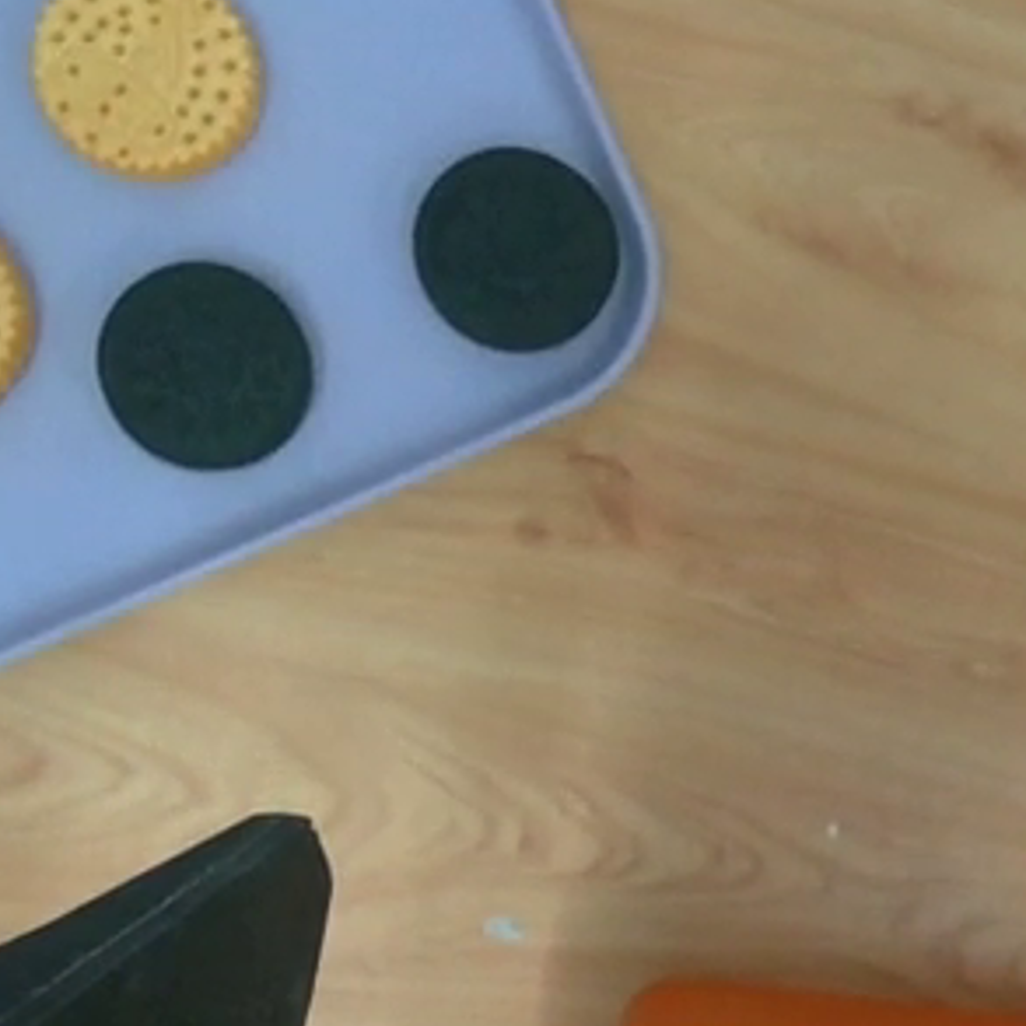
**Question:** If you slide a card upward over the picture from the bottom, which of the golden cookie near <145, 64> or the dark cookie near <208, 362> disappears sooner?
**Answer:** the dark cookie

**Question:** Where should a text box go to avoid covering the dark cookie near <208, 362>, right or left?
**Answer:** right

